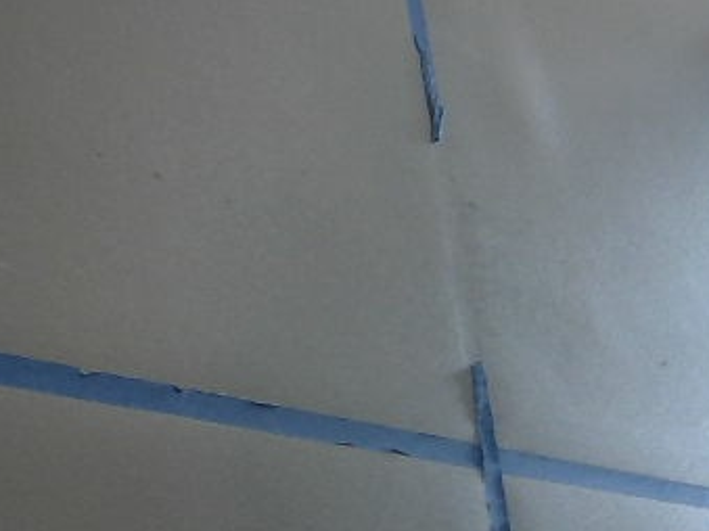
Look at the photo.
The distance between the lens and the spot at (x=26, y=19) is 0.32 meters.
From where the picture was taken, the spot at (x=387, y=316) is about 0.37 meters away.
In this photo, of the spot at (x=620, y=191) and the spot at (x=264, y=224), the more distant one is the spot at (x=620, y=191).
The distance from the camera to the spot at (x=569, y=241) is 0.47 meters.
